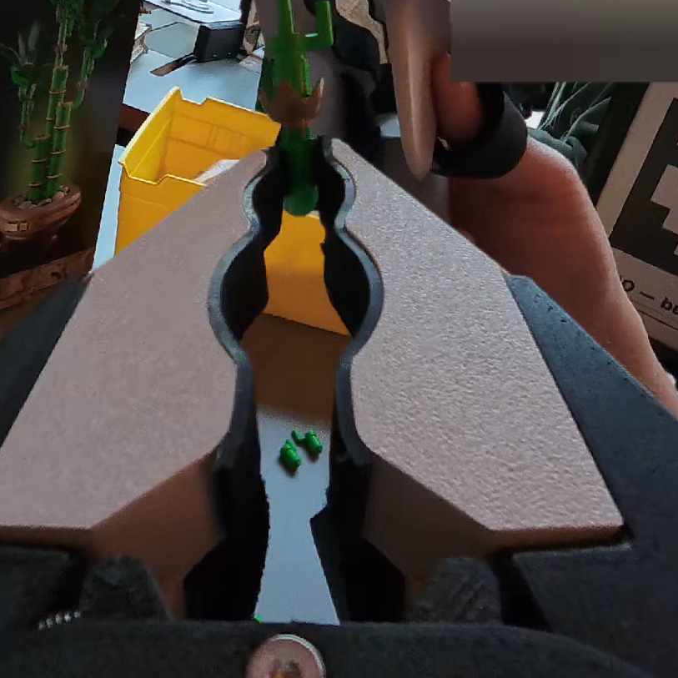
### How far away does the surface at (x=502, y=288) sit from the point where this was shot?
Somewhere near 3.8 inches.

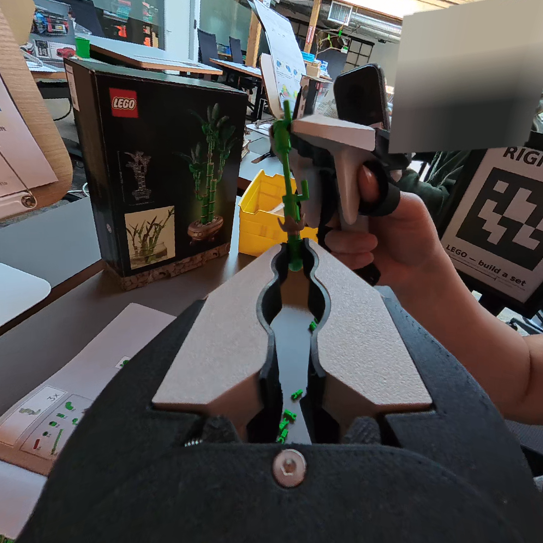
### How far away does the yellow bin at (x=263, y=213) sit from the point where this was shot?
Somewhere near 19.0 inches.

